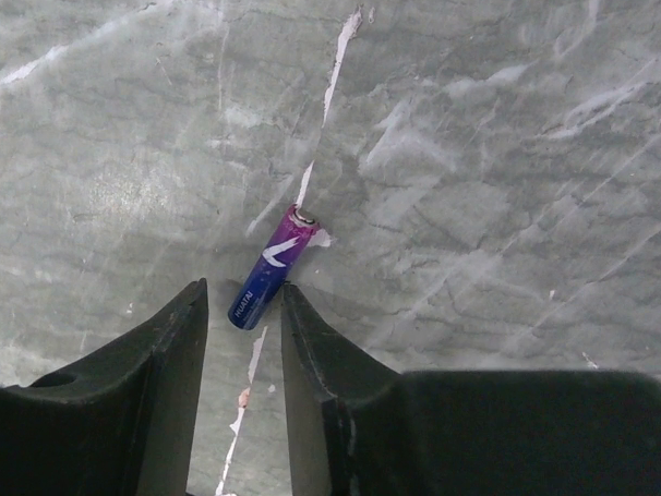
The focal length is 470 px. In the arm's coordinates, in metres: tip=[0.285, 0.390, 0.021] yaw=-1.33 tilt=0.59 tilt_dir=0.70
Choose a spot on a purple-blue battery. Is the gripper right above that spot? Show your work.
Purple-blue battery: at (298, 228)
Where the gripper would land: (245, 287)
Offset right in the picture ~ 0.017 m
Offset up in the picture ~ 0.022 m
Picture right, in the arm's axes = (cos(yaw), sin(yaw)) = (cos(-1.33), sin(-1.33)) = (0.238, -0.971)
Picture up, in the arm's axes = (-sin(yaw), cos(yaw)) = (0.971, 0.238)
Move = offset right * picture right + offset up * picture up = 0.017 * (0.238, -0.971) + 0.022 * (0.971, 0.238) = (0.025, -0.011) m
New position = tip + move = (0.285, 0.390) + (0.025, -0.011) = (0.310, 0.379) m
Length of the move = sqrt(0.025**2 + (-0.011)**2) = 0.027 m
Lined up (within 0.02 m)? 0.027 >= 0.02, so no
